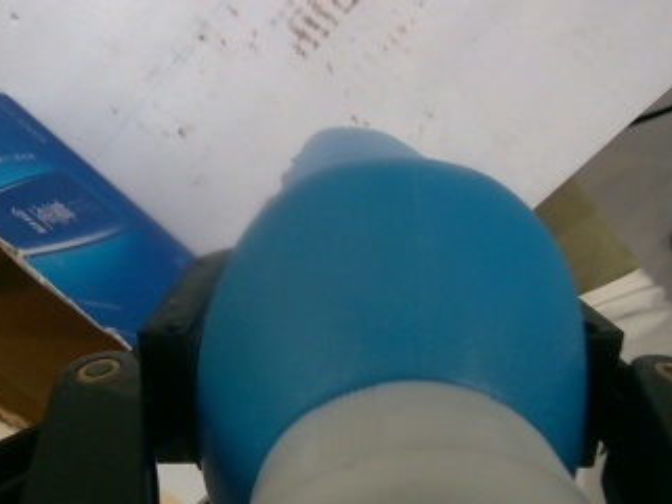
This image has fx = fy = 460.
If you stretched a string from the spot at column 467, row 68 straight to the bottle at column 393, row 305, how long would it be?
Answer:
34.7 cm
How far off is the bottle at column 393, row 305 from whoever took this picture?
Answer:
6.7 cm
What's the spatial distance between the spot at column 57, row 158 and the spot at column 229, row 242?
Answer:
14.9 cm
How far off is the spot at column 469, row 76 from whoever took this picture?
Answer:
36.6 cm
